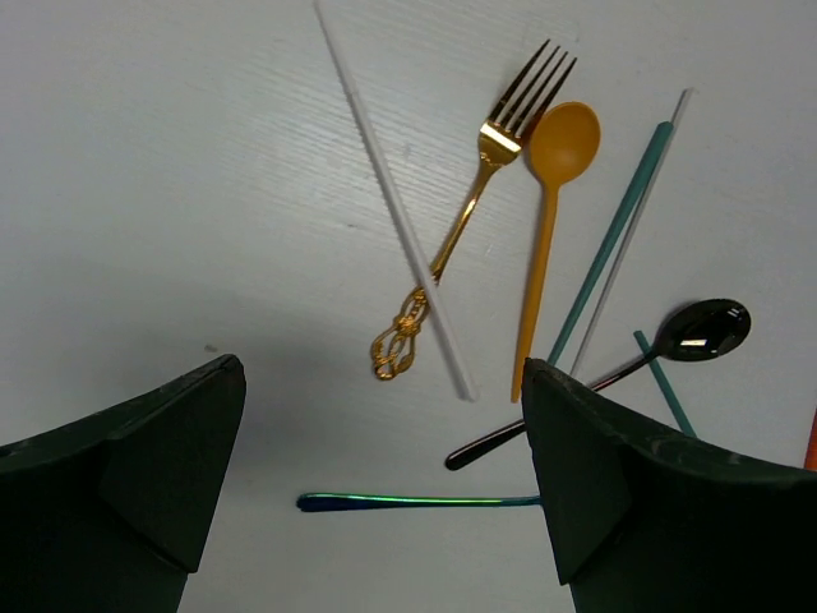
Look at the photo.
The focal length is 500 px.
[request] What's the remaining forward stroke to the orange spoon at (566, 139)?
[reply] 171 mm
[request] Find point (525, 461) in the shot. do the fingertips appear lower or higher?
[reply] higher
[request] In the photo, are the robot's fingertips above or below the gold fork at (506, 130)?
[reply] below
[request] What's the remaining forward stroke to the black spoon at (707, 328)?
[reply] 105 mm
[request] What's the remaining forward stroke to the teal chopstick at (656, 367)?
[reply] 97 mm
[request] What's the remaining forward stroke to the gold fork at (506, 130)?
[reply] 174 mm
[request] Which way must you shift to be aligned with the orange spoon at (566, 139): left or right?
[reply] right
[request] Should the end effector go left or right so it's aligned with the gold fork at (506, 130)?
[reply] right
